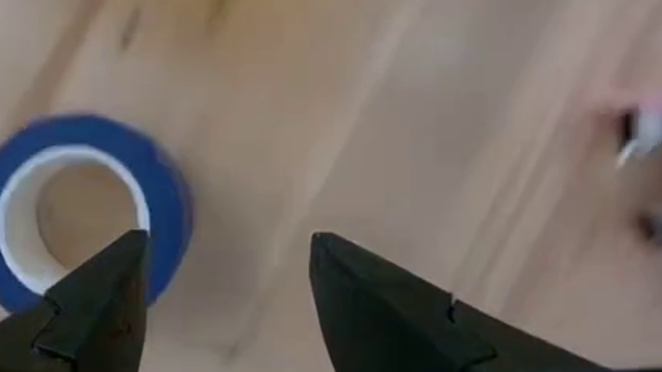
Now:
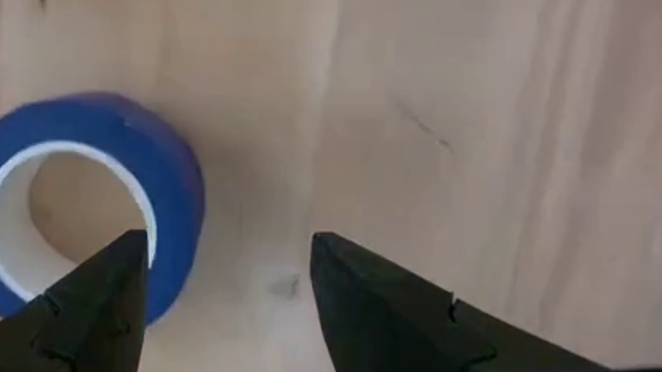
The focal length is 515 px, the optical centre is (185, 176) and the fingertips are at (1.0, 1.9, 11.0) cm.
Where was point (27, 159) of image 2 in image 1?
[47, 161]
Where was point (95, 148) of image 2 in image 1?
[108, 154]
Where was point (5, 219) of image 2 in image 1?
[19, 215]
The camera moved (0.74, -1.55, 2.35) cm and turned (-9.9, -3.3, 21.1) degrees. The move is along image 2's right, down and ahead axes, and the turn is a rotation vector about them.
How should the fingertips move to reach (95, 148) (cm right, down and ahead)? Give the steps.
Match in image 1: (108, 154)
Lens distortion: small
Without the rotation = (108, 154) rotated by (9.9, 3.3, -21.1) degrees = (117, 90)
Shift in y = 90 - 148 = -58 px
Pixels from centre = 90 - 176 = -86 px
Depth = (focal length · move down - pixels from centre · move ahead) / shift = (515 · (-1.55) - (-86) · 2.35) / (-58) = (-798.25 - (-202.1)) / (-58) = -596.15 / (-58) = 10.3 cm
Right of the camera = (x - centre x) · depth / focal length = (95 - 185) · 10.3 / 515 = -1.8 cm
Down from the camera = (y - centre y) · depth / focal length = (148 - 176) · 10.3 / 515 = -0.6 cm
From the fingertips = (right, down, depth) - fingertips = (-1.8, -0.6, 10.3) - (1.0, 1.9, 11.0) = (-2.8, -2.5, -0.7) cm
Between the fingers? no
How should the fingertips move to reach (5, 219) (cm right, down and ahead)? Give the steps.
Match in image 1: (19, 215)
Lens distortion: small
Without the rotation = (19, 215) rotated by (9.9, 3.3, -21.1) degrees = (60, 178)
Shift in x = 60 - 5 = 55 px
Pixels from centre = 60 - 185 = -125 px
Depth = (focal length · move right - pixels from centre · move ahead) / shift = (515 · 0.74 - (-125) · 2.35) / 55 = (381.1 - (-293.75)) / 55 = 674.85 / 55 = 12.3 cm
Right of the camera = (x - centre x) · depth / focal length = (5 - 185) · 12.3 / 515 = -4.3 cm
Down from the camera = (y - centre y) · depth / focal length = (219 - 176) · 12.3 / 515 = 1.0 cm
From the fingertips = (right, down, depth) - fingertips = (-4.3, 1.0, 12.3) - (1.0, 1.9, 11.0) = (-5.3, -0.9, 1.3) cm
Between the fingers? no
